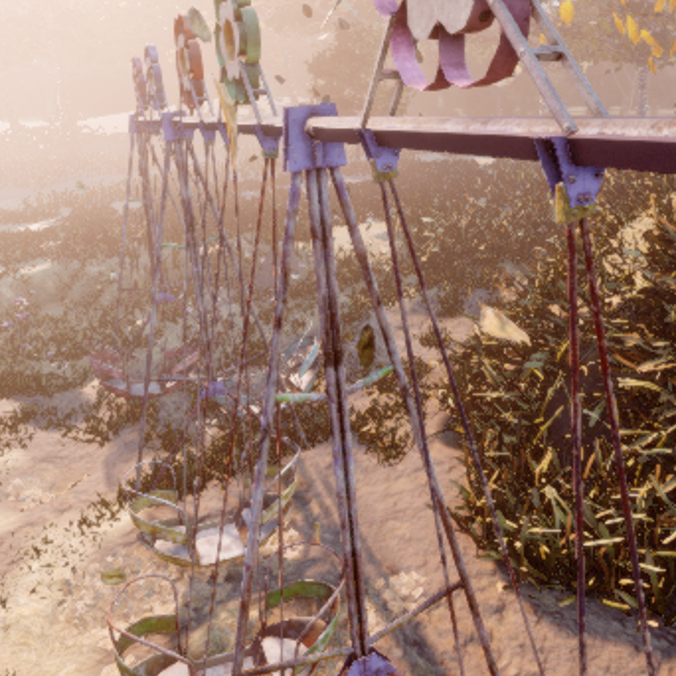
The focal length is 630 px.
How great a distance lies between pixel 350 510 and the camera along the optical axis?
5170 millimetres

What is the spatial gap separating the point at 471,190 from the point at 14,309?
19750 mm

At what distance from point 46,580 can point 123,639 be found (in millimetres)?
3154

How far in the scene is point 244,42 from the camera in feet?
16.5

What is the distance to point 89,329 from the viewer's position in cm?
1886

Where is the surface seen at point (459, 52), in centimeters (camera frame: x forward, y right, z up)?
(245, 50, 118)

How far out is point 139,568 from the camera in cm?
978

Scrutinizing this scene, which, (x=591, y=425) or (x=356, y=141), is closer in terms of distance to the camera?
(x=356, y=141)

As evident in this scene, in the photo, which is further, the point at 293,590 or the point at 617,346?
the point at 617,346

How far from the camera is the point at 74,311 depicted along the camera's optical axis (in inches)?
837

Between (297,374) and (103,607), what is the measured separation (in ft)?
19.1

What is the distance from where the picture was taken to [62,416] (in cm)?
1434

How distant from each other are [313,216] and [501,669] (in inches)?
235

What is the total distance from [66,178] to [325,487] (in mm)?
46380

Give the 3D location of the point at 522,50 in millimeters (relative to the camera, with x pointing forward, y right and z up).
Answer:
(1943, 606, 946)

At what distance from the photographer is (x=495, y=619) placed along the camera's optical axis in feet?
27.1

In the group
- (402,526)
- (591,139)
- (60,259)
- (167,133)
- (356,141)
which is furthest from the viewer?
(60,259)

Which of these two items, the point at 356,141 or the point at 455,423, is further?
the point at 455,423

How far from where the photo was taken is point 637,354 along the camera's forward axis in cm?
943

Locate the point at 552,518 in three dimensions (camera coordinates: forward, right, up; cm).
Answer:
(903, 291, -235)

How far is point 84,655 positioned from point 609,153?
29.9 feet

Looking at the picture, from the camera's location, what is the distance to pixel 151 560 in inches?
390

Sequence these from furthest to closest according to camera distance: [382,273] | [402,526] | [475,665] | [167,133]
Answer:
1. [382,273]
2. [402,526]
3. [167,133]
4. [475,665]
